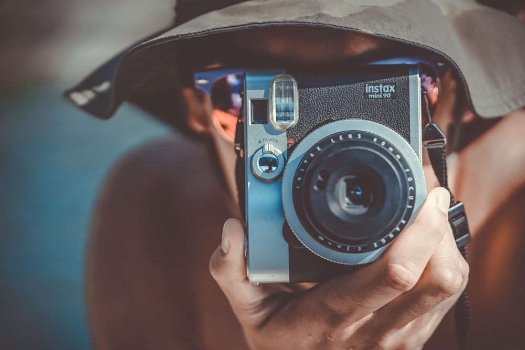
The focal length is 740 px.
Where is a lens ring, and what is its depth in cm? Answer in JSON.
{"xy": [336, 137], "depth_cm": 37.7}
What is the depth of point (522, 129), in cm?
53.9
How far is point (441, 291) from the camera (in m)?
0.375
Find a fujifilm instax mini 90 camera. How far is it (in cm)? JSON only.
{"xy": [328, 168], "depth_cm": 37.3}
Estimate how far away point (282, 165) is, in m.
0.386
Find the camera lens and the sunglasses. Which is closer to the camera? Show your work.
Camera lens: at (350, 190), depth ≈ 37.5 cm
Sunglasses: at (233, 80), depth ≈ 41.9 cm
Depths: 37.5 < 41.9
Closer to the camera: camera lens
